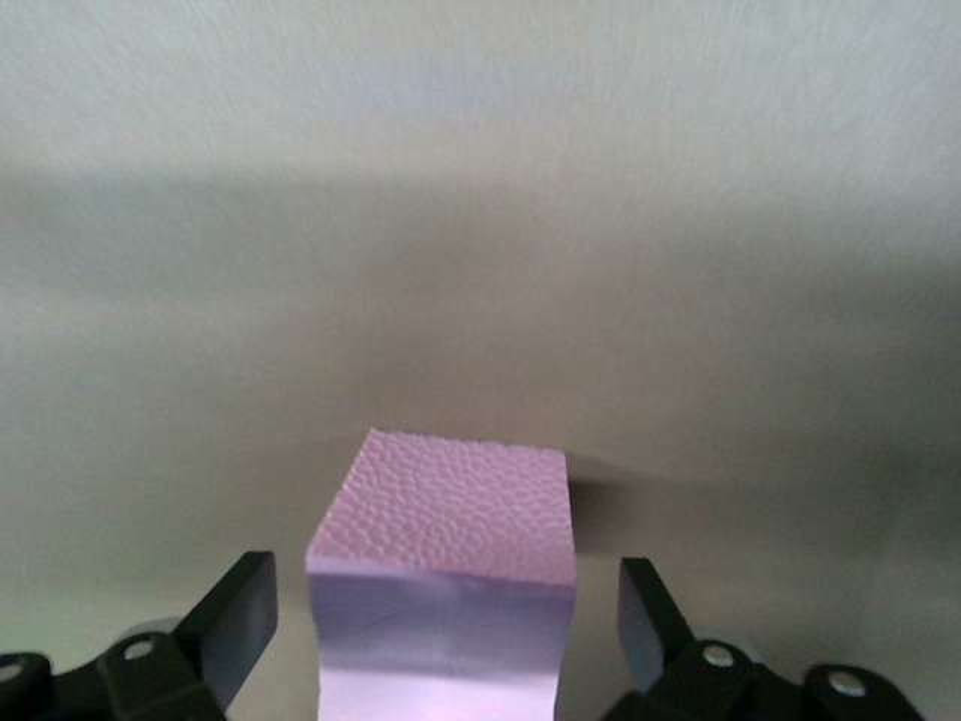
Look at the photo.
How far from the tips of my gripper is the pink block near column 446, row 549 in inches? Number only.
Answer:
1.6
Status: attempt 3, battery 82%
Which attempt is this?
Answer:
This is attempt 3.
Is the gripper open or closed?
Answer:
It's open.
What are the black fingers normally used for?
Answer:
Grasping and holding objects.
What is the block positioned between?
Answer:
The block is between the two black gripper fingers.
